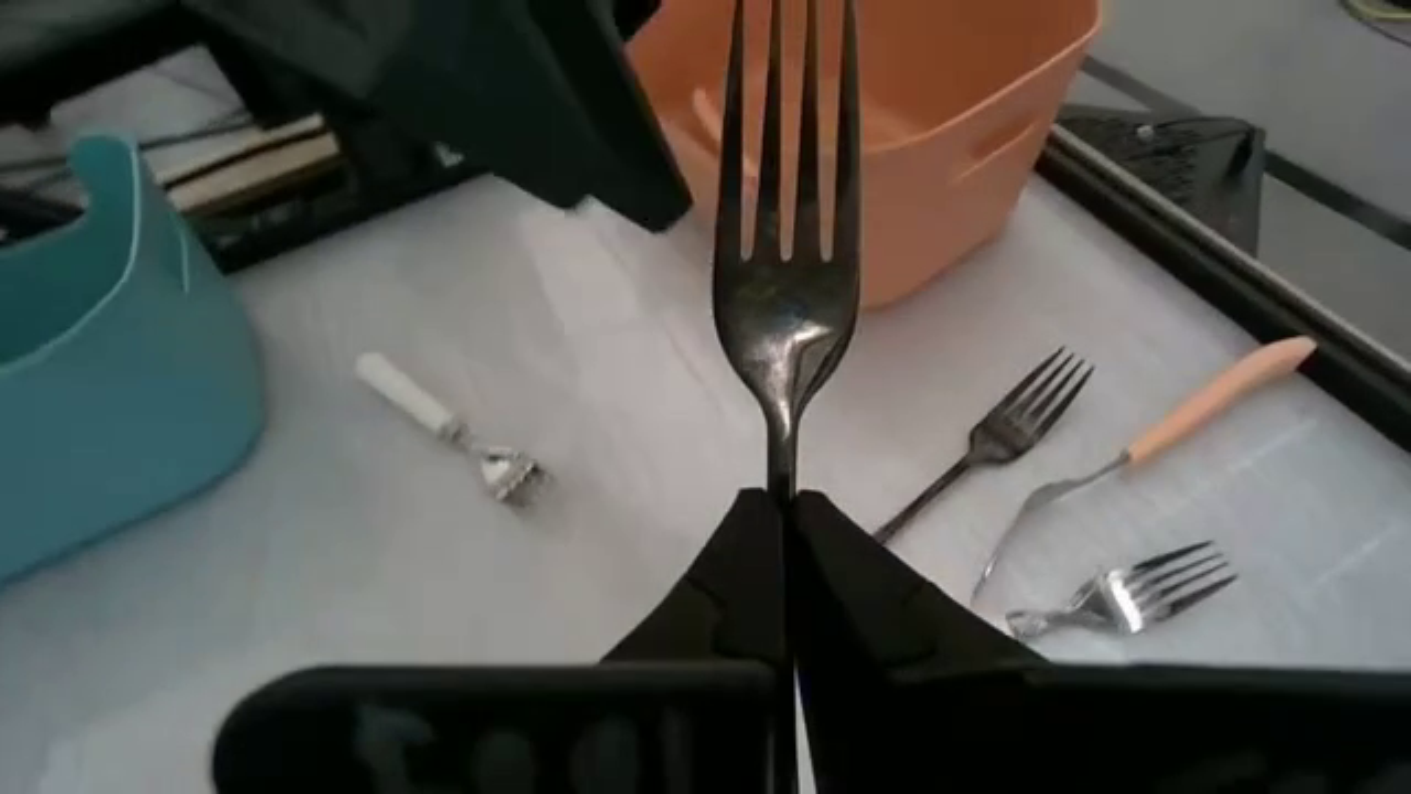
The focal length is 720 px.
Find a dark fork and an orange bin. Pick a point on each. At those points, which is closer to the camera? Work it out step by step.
Dark fork: pixel (785, 298), depth ~ 11.3 cm
Orange bin: pixel (966, 62), depth ~ 42.7 cm
Comparison: 11.3 < 42.7
Closer: dark fork
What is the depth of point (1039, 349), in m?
0.359
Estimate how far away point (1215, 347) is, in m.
0.342
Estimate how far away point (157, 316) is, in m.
0.314
